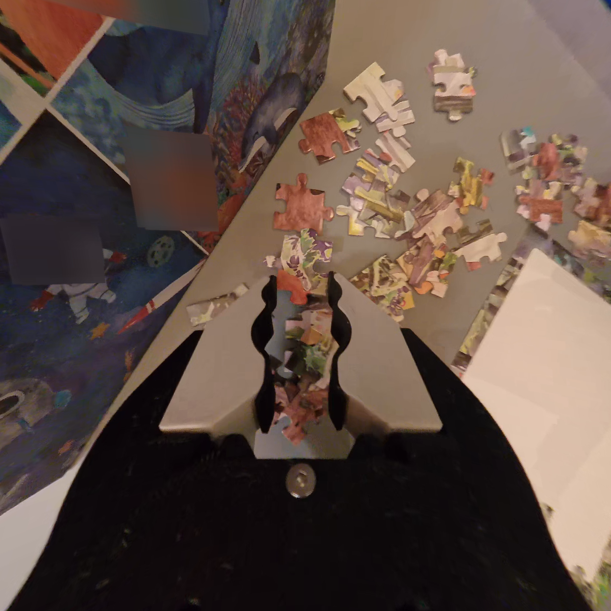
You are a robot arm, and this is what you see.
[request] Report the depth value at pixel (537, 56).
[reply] 213mm
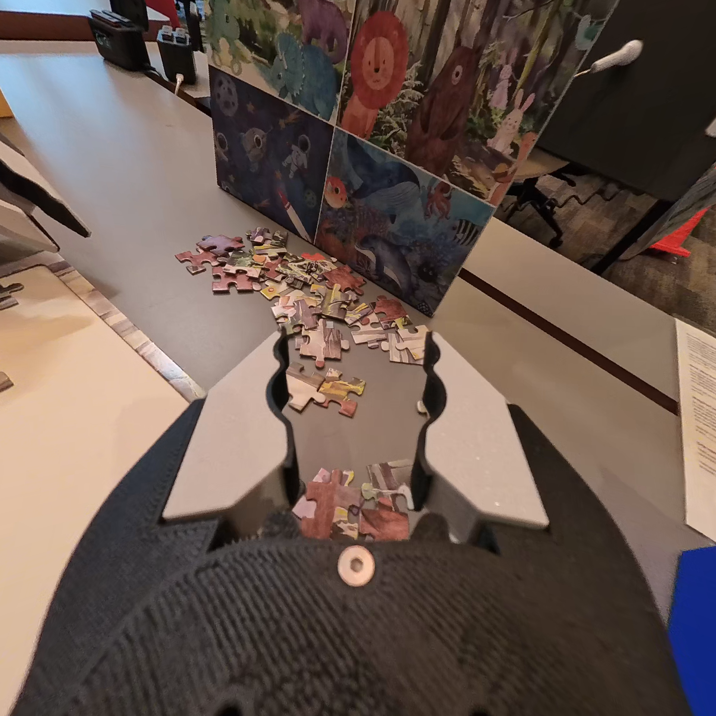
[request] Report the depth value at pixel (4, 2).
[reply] 510mm
